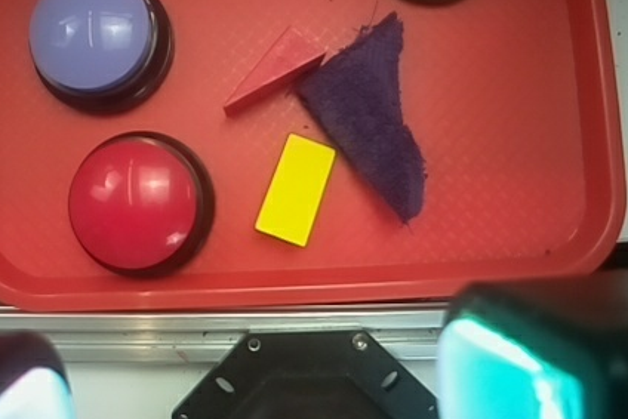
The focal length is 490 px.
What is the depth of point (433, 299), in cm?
28.9
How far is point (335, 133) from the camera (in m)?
0.291
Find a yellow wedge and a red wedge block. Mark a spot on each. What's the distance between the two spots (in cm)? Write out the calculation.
Yellow wedge: at (296, 190), depth ~ 28.5 cm
Red wedge block: at (274, 71), depth ~ 27.6 cm
Gap across the image ~ 6.8 cm
Depth gap = 28.5 - 27.6 = 0.9 cm
Distance = sqrt(gap across the image**2 + depth gap**2) = sqrt(6.8**2 + 0.9**2) = 6.9 cm
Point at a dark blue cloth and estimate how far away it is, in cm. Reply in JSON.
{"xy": [372, 113], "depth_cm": 28.5}
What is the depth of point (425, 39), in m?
0.305
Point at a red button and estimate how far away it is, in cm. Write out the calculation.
Pixel: (137, 203)
Opposite edges: (87, 251), (181, 157)
Apparent size = sqrt((181 - 87)**2 + (251 - 157)**2) = 133 px
Physical size ~ 7.4 cm
Distance = focal length * physical size / apparent size = 490 * 7.4 / 133 = 27.3 cm
